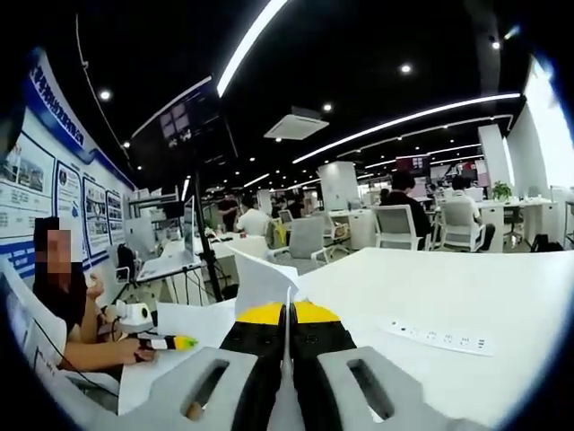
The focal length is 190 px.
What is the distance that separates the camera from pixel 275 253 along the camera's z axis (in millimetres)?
2103

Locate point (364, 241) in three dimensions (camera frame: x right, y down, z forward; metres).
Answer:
(1.493, 0.440, 3.426)

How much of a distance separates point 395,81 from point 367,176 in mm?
3944

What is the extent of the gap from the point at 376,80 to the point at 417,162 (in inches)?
61.55

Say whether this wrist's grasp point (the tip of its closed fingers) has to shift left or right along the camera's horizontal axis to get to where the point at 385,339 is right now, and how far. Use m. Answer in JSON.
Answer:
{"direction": "right", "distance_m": 0.194}

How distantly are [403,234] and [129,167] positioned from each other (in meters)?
5.876

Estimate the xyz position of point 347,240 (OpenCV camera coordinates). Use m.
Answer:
(1.226, 0.445, 3.701)

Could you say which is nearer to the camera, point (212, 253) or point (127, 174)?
point (212, 253)

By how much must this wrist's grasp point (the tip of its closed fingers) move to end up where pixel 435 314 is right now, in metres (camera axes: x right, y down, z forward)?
(0.345, 0.176, 0.176)

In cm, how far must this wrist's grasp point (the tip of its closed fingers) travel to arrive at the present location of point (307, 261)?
205.5

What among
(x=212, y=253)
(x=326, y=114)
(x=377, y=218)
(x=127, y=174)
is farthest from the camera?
(x=127, y=174)

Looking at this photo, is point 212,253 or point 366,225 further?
point 366,225

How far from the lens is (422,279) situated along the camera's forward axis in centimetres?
49.5

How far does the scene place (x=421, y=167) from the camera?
2.237m

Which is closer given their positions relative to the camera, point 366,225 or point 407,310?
point 407,310

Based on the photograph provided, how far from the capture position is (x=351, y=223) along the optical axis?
3.574 meters

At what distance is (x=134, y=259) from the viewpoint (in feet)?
7.079

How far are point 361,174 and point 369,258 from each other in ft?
19.256

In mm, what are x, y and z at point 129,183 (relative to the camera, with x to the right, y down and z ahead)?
(-4317, -950, 3776)

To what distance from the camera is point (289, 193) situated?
203.76 inches

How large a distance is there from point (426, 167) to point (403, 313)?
2783 mm

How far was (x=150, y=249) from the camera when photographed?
11.200ft

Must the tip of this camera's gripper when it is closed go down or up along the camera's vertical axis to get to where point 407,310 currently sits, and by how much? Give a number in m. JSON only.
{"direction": "down", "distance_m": 0.180}

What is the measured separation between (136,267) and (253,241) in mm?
1940

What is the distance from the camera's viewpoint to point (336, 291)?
0.583 meters

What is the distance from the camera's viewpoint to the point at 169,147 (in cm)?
68.3

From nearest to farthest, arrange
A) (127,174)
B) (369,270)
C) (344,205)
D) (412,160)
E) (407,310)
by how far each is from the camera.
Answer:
(407,310)
(369,270)
(412,160)
(127,174)
(344,205)
